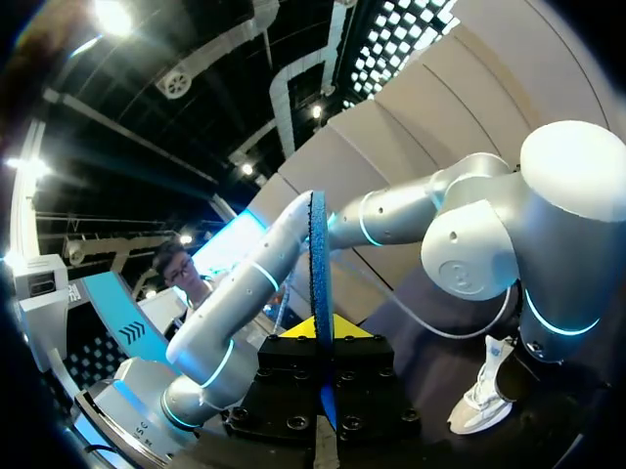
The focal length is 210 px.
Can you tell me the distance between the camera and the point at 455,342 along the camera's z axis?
455mm

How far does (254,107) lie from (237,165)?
227.4 cm

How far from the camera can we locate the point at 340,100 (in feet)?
18.353

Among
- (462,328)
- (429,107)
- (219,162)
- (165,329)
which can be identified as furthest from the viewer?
(219,162)

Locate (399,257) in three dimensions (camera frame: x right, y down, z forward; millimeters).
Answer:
(724, 173, 1971)

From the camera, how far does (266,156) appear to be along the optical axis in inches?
250.07

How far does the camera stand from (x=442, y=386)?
0.369 meters

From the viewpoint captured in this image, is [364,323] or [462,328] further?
[364,323]

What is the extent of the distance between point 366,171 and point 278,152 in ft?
17.908

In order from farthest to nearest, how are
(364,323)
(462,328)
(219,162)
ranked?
(219,162) > (364,323) > (462,328)

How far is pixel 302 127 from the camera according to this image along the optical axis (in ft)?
20.040

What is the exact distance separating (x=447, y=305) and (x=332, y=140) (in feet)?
5.579

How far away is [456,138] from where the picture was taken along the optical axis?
1.819 metres

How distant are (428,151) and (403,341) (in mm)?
2154

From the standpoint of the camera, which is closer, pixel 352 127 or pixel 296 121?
pixel 352 127

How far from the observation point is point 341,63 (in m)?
4.650

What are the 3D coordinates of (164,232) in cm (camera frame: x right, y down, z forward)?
(-564.6, -28.4, 554.3)

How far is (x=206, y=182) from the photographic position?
19.046ft

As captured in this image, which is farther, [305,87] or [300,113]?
[300,113]

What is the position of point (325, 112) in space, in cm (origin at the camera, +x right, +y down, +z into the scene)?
(-6.2, -418.9, 585.6)

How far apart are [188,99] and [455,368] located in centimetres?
543.5

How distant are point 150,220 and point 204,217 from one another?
6.857ft

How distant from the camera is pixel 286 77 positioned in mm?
4021
